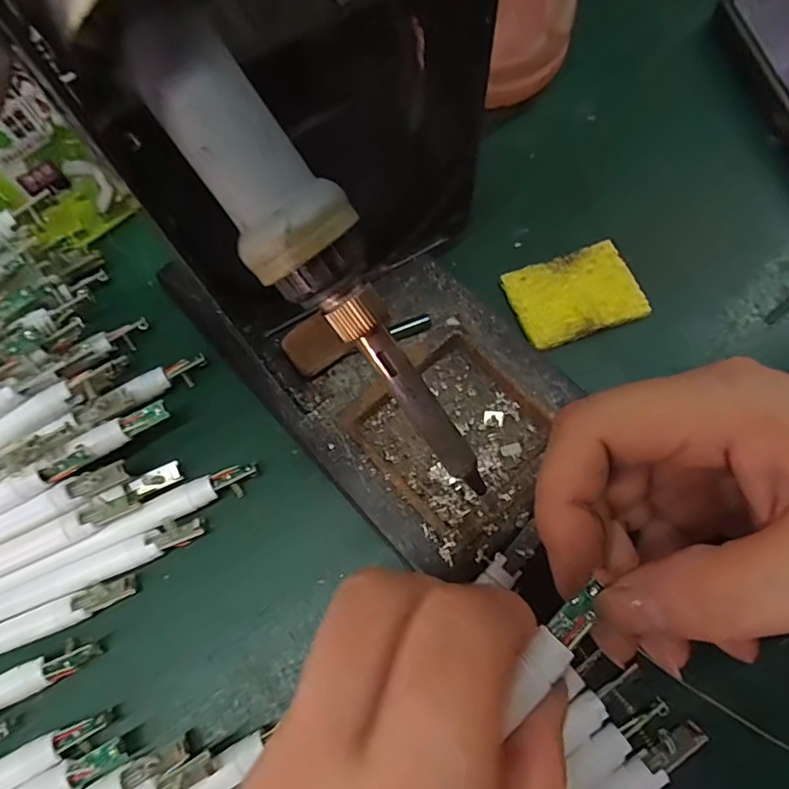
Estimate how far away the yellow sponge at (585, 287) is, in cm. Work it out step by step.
Edge pixels: (516, 315), (634, 275)
Actual span ≈ 5.7 cm
Span in the image = √((634 − 516)² + (315 − 275)²) = 125 px
Focal length ≈ 540 px
Depth = focal length × actual span ÷ span in the image = 540 × 5.7 ÷ 125 = 24.6 cm
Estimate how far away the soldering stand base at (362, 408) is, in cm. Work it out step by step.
Edge pixels: (179, 260), (472, 578)
Actual span ≈ 18.4 cm
Span in the image = √((472 − 179)² + (578 − 260)²) = 432 px
Depth = focal length × actual span ÷ span in the image = 540 × 18.4 ÷ 432 = 23.0 cm
